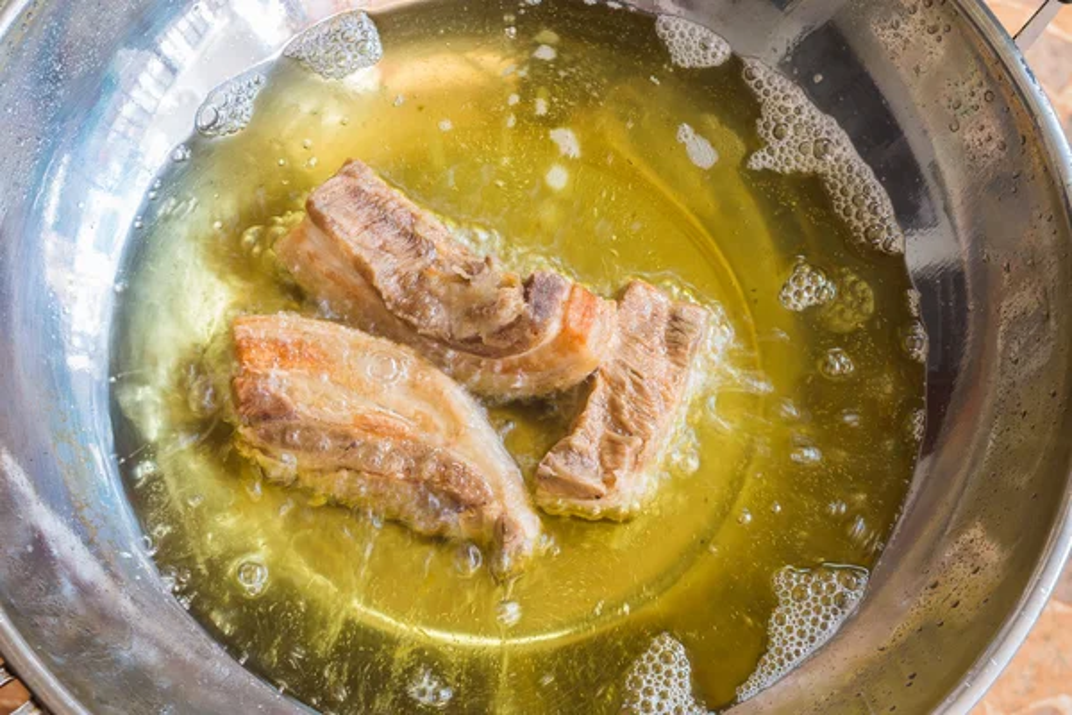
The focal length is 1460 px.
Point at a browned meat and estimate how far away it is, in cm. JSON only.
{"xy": [443, 294], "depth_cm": 49.3}
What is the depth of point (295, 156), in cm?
54.7
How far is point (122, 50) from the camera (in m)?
0.54
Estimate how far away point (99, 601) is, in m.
0.48
